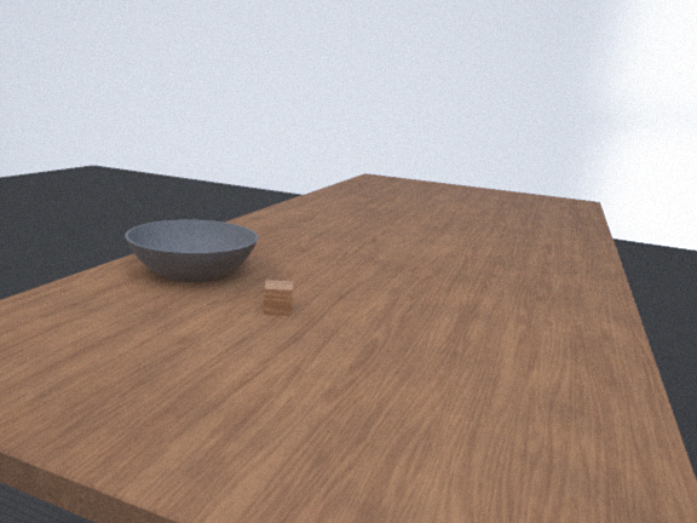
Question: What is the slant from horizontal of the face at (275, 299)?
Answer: 90 deg

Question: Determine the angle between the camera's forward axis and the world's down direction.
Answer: 73 deg

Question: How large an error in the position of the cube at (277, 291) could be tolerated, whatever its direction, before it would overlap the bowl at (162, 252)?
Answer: 6.3 cm

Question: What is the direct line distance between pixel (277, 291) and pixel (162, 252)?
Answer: 14.6 cm

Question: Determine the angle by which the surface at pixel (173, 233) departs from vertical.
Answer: 29 deg

